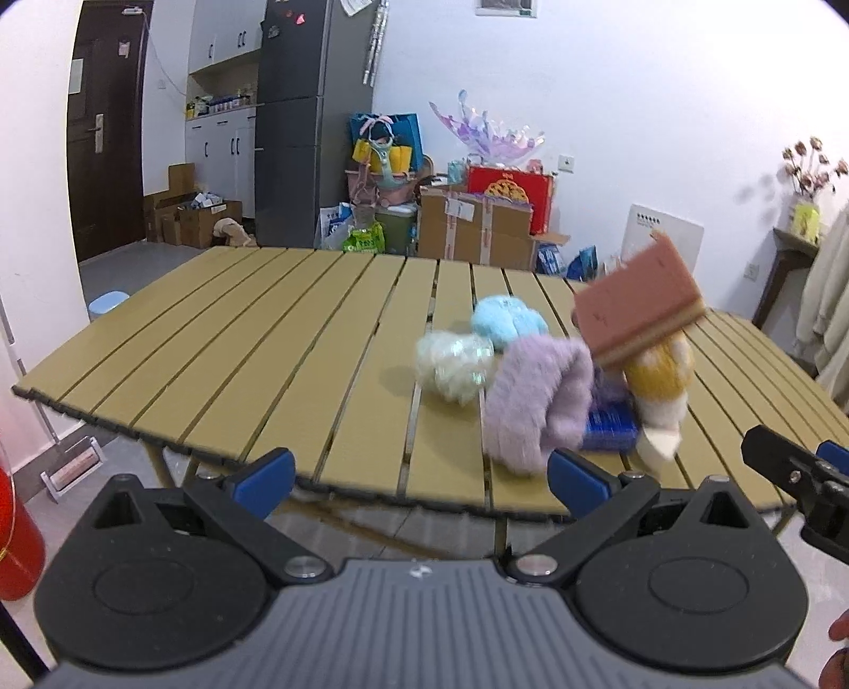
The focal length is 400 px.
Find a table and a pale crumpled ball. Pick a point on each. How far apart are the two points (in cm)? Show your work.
Table: pixel (223, 329), depth ≈ 43.9 cm
Pale crumpled ball: pixel (451, 365), depth ≈ 32.7 cm
Gap across the image ≈ 26.9 cm
Depth gap = 43.9 − 32.7 = 11.2 cm
Distance = √(gap across the image² + depth gap²) = √(26.9² + 11.2²) = 29.1 cm
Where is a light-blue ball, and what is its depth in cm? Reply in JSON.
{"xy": [504, 320], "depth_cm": 44.2}
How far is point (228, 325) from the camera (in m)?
0.45
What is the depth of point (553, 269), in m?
2.00
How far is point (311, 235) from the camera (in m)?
2.16
